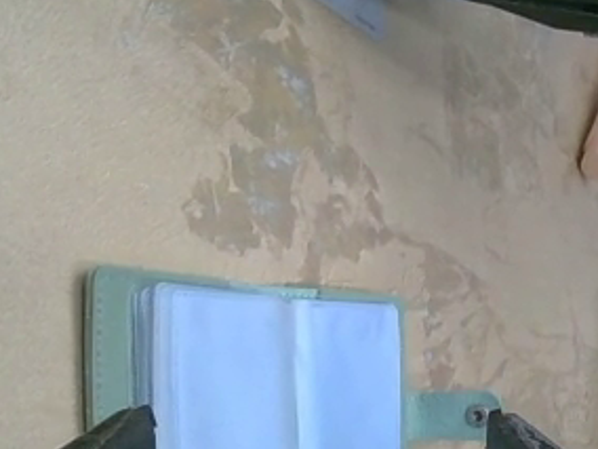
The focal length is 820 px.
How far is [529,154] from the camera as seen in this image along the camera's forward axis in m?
0.55

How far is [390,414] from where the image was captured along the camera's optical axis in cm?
32.3

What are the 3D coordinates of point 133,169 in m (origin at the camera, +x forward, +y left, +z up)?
(0.257, 0.050, 0.016)

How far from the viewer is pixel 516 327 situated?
1.577 feet

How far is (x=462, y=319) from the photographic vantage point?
16.62 inches

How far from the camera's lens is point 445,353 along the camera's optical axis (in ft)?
1.32

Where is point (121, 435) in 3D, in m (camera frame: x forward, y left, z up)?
(0.129, 0.028, -0.033)

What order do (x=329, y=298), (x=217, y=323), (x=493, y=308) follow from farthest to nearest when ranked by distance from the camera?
(x=493, y=308) > (x=329, y=298) > (x=217, y=323)

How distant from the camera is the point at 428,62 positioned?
0.44 metres

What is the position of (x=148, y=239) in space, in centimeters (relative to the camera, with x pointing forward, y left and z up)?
(25.6, 4.6, -0.5)

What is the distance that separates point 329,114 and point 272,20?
46 mm

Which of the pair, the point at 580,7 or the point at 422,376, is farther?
the point at 422,376

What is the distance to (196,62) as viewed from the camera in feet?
0.95

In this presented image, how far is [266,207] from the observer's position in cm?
30.6

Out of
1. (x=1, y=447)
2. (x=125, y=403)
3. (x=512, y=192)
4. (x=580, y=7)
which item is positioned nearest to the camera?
(x=1, y=447)

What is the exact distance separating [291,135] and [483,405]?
0.461 feet

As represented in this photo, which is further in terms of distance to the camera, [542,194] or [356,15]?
[542,194]

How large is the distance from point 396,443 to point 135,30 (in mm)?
182

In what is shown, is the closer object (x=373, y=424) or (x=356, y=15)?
(x=373, y=424)

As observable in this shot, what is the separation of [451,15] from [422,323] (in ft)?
0.62

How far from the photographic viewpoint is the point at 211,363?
252mm

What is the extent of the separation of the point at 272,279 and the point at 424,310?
0.12 meters
